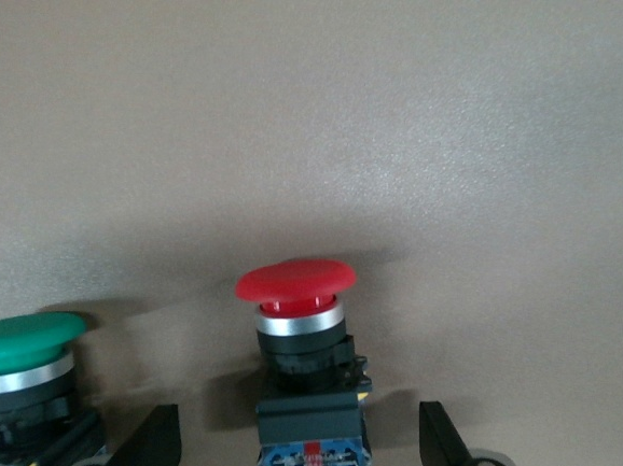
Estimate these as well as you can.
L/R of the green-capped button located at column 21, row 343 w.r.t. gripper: Left.
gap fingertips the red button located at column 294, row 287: 60 millimeters.
